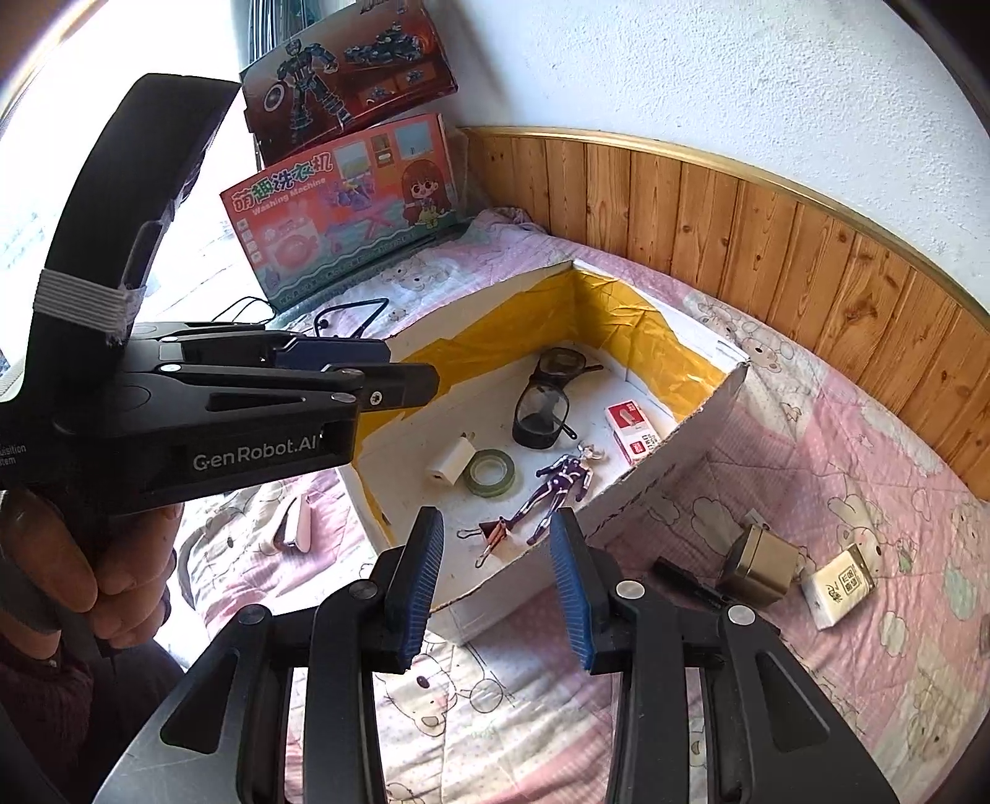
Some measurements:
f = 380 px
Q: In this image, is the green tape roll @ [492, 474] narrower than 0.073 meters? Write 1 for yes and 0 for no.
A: 1
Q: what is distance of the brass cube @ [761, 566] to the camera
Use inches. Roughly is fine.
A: 9 inches.
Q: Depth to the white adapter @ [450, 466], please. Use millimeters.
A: 340 millimeters.
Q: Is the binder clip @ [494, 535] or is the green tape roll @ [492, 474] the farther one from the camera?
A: The green tape roll.
